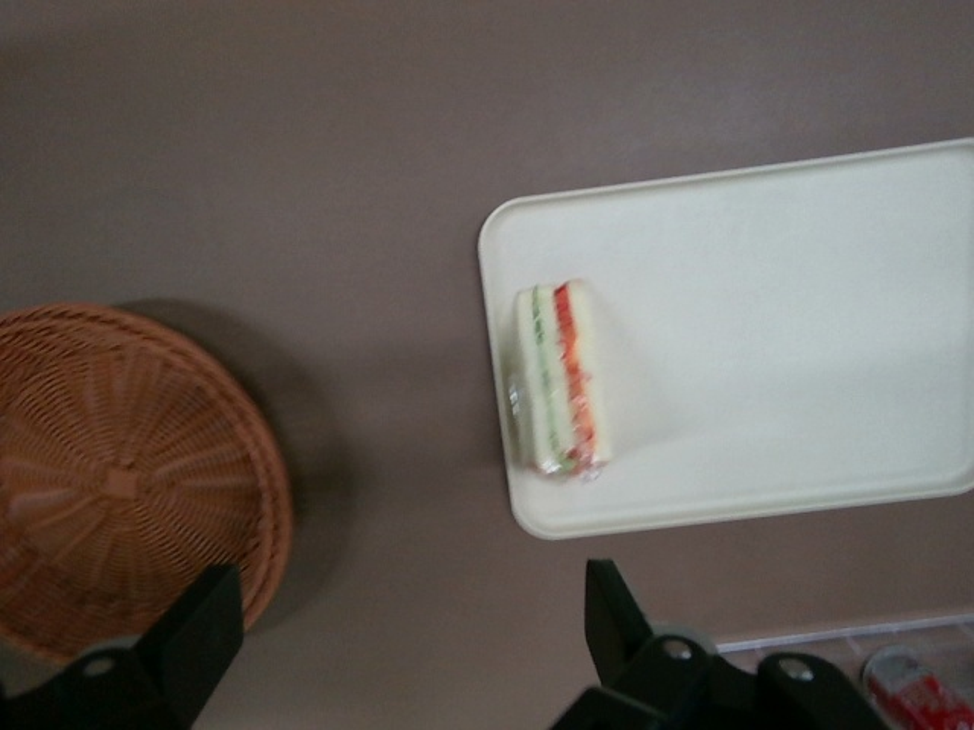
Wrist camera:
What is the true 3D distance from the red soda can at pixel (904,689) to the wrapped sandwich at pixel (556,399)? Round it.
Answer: ~39 cm
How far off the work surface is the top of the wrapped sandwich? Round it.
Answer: ~10 cm
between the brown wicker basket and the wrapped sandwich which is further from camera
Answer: the brown wicker basket
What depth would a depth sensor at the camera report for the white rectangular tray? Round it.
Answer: ~45 cm
